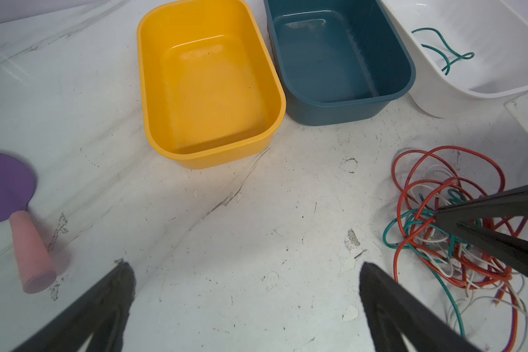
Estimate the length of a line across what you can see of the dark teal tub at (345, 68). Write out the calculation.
Physical span ≈ 17.1 cm
Edge pixels: (272, 55), (396, 33)
Span in pixels = √((396 − 272)² + (55 − 33)²) = 126 px
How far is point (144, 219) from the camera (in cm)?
27.6
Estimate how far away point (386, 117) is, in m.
0.325
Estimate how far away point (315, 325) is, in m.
0.228
